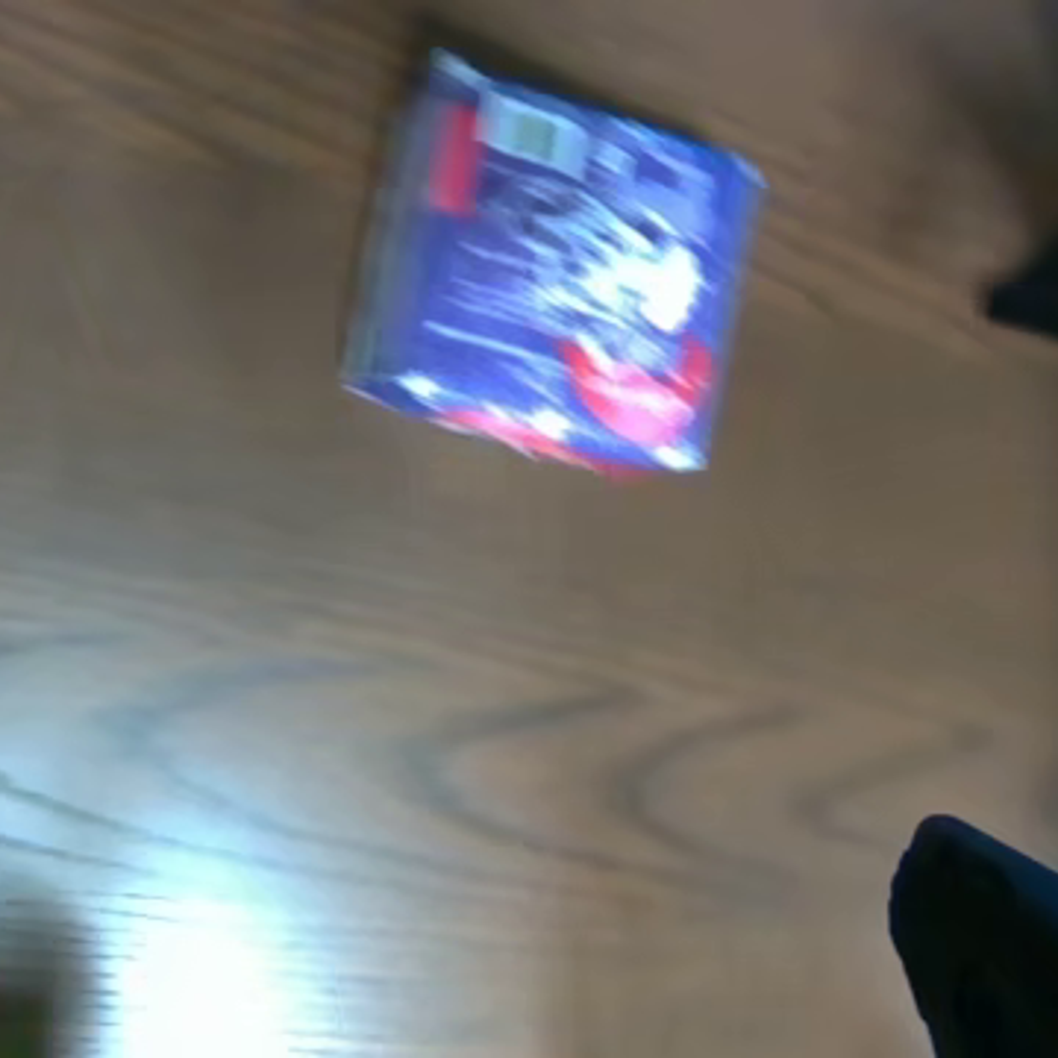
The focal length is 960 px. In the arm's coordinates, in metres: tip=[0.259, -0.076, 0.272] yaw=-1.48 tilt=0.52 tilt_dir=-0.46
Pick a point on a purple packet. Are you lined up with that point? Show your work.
Purple packet: at (562, 224)
Where the gripper would land: (221, 600)
Offset right in the image ≈ 0.112 m
Offset up in the image ≈ 0.137 m
Image right, in the arm's axes = (cos(yaw), sin(yaw)) = (cos(-1.48), sin(-1.48)) = (0.091, -0.996)
Image up, in the arm's axes = (-sin(yaw), cos(yaw)) = (0.996, 0.091)
Move = offset right · image right + offset up · image up = 0.112 · (0.091, -0.996) + 0.137 · (0.996, 0.091) = (0.147, -0.099) m
Goal = tip + move = (0.259, -0.076) + (0.147, -0.099) = (0.406, -0.175) m
Length of the move = √(0.147² + (-0.099)²) = 0.177 m
Lined up (within 0.02 m)? 0.177 ≥ 0.02, so no
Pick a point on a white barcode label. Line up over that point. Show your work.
White barcode label: at (530, 133)
Where the gripper would land: (221, 600)
Offset right in the image ≈ 0.101 m
Offset up in the image ≈ 0.169 m
Image right, in the arm's axes = (cos(yaw), sin(yaw)) = (cos(-1.48), sin(-1.48)) = (0.091, -0.996)
Image up, in the arm's axes = (-sin(yaw), cos(yaw)) = (0.996, 0.091)
Move = offset right · image right + offset up · image up = 0.101 · (0.091, -0.996) + 0.169 · (0.996, 0.091) = (0.178, -0.085) m
Goal = tip + move = (0.259, -0.076) + (0.178, -0.085) = (0.437, -0.161) m
Length of the move = √(0.178² + (-0.085)²) = 0.197 m
Lined up before moving (within 0.02 m)? 0.197 ≥ 0.02, so no
